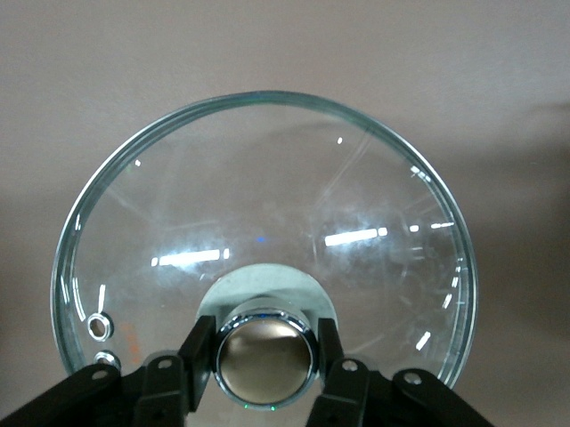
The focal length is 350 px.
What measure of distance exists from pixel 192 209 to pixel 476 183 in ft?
0.866

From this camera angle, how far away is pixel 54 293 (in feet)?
0.596

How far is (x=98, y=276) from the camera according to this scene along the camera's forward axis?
0.200m

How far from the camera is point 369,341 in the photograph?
264 mm

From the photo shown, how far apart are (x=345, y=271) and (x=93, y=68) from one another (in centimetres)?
28.8

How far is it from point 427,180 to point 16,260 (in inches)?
15.63

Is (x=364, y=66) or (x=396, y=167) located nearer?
(x=396, y=167)

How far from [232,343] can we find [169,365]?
0.025 meters

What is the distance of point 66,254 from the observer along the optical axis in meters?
0.184

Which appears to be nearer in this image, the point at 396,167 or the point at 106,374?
the point at 106,374

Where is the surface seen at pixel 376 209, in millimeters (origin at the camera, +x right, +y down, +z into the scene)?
(68, -6, 264)

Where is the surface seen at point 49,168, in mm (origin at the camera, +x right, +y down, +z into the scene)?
(-231, -47, 332)

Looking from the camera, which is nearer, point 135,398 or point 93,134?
point 135,398

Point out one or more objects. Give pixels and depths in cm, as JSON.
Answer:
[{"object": "metallic knob", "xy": [266, 358], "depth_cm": 13.3}]

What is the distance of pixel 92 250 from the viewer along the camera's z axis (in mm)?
196

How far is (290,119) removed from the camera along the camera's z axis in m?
0.293

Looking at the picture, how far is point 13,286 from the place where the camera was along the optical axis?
1.179 ft

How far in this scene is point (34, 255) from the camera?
35.1 cm
